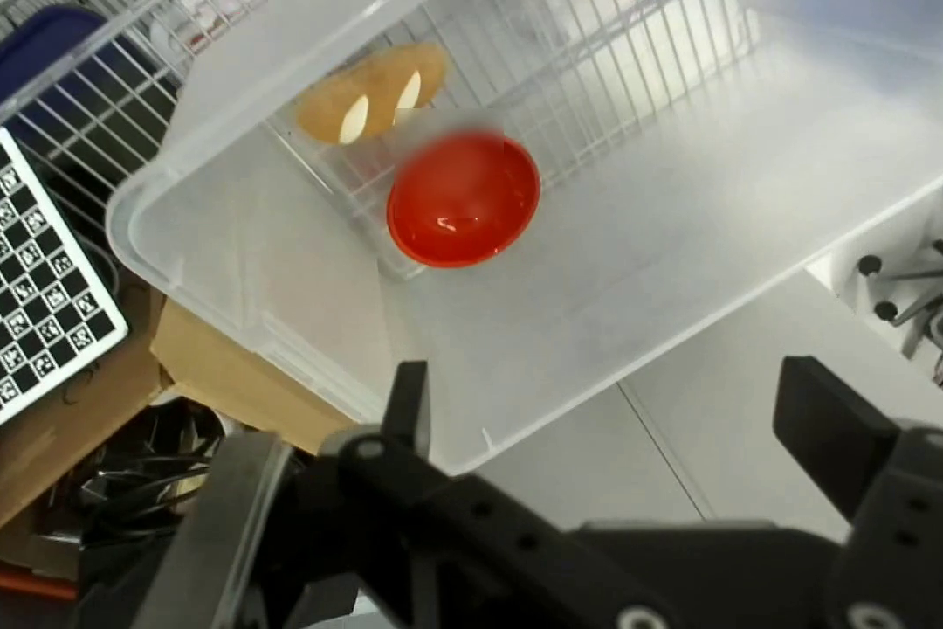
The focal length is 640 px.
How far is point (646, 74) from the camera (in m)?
0.660
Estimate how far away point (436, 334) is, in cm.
69.0
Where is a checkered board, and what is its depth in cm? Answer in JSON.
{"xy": [11, 289], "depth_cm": 51.4}
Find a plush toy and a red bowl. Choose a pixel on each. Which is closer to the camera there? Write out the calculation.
Plush toy: pixel (375, 91), depth: about 52.9 cm
Red bowl: pixel (464, 200), depth: about 68.2 cm
Comparison: 52.9 < 68.2
Closer to the camera: plush toy
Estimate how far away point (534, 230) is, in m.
0.714
